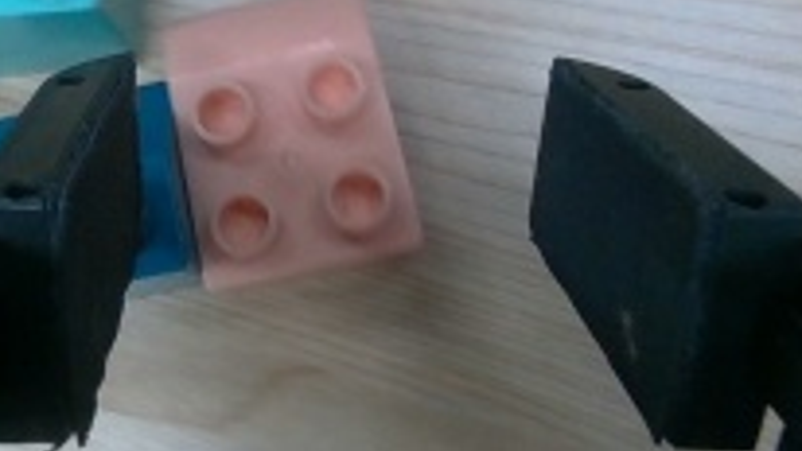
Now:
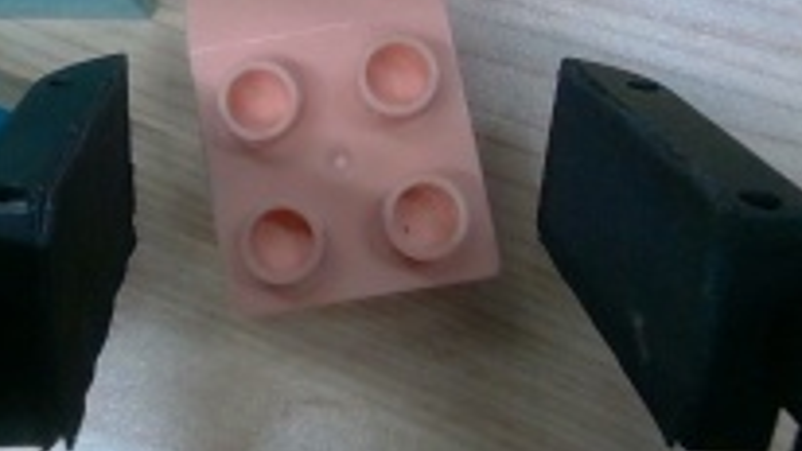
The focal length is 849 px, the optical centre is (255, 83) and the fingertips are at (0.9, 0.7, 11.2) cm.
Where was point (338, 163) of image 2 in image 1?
[288, 160]
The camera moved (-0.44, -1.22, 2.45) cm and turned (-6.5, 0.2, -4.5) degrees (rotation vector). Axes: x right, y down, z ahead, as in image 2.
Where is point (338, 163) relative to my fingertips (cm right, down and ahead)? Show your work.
In image 1: (288, 160)
Lens distortion: small
With the camera's turn undone = (288, 160) rotated by (6.5, -0.2, 4.5) degrees = (283, 66)
Disparity in y = 66 − 163 = -97 px
Pixels from centre = 66 − 83 = -17 px
Depth = (focal length × move down − pixels from centre × move ahead) / disparity = (849 × (-1.22) − (-17) × 2.45) / (-97) = (-1035.78 − (-41.65)) / (-97) = -994.13 / (-97) = 10.2 cm
Right of the camera = (x − centre x) × depth / focal length = (338 − 255) × 10.2 / 849 = 1.0 cm
Down from the camera = (y − centre y) × depth / focal length = (163 − 83) × 10.2 / 849 = 1.0 cm
From the fingertips = (right, down, depth) − fingertips = (1.0, 1.0, 10.2) − (0.9, 0.7, 11.2) = (0.1, 0.3, -1.0) cm
Would the fingertips close on that exact spot? yes
